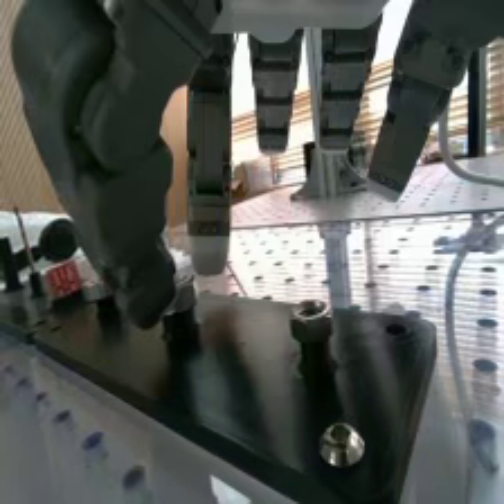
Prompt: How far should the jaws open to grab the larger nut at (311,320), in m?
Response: 0.012 meters

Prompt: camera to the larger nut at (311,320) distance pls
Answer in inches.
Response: 3.6 inches

